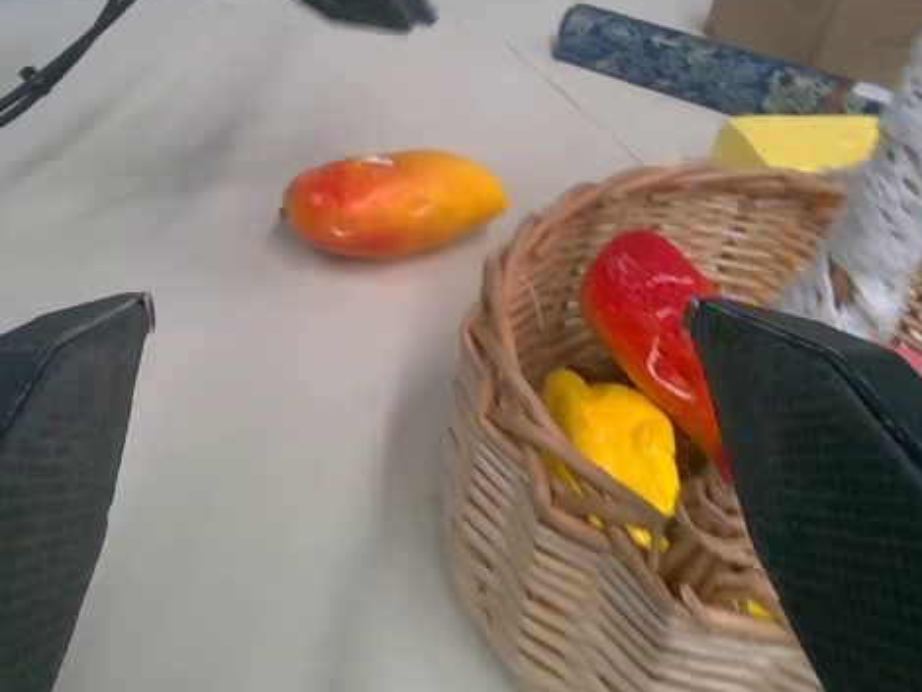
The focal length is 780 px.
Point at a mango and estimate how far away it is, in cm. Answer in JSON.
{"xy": [383, 206], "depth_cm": 36.3}
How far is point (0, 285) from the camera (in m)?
0.362
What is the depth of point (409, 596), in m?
0.253
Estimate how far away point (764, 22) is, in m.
0.597
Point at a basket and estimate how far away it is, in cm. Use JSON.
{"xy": [614, 632], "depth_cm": 19.4}
